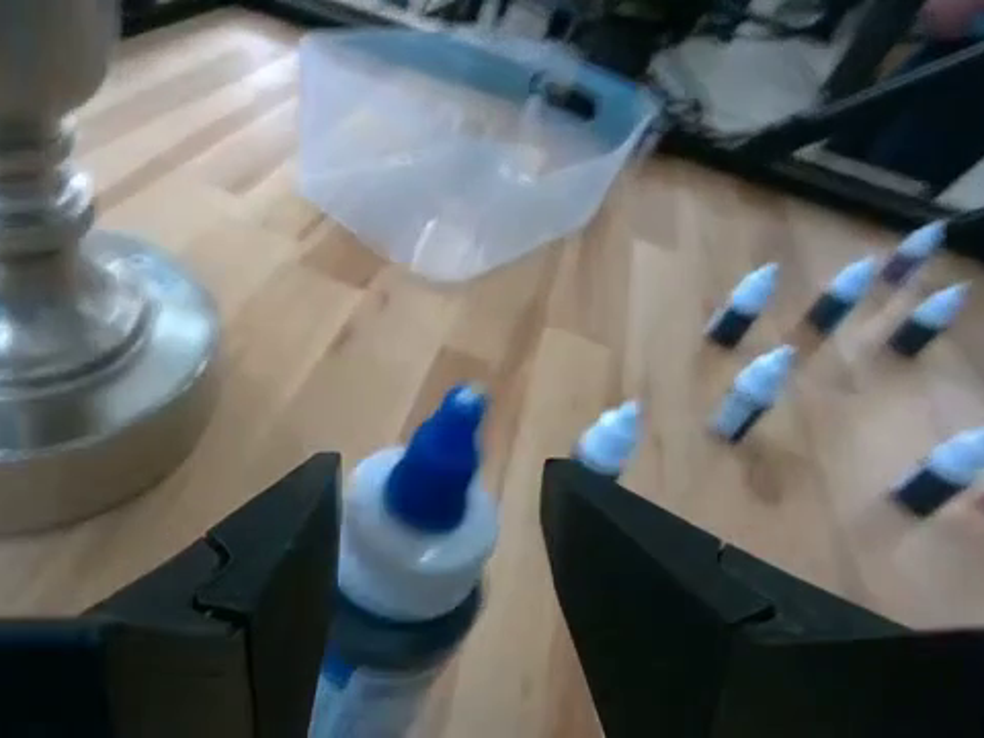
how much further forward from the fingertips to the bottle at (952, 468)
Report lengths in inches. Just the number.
6.1

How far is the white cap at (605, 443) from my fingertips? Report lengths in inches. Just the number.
5.6

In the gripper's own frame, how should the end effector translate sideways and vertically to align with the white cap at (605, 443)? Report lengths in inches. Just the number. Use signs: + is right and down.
[2.5, 1.9]

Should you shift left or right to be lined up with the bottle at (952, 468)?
right

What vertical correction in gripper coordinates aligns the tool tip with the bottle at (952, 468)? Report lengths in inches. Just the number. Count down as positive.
3.1

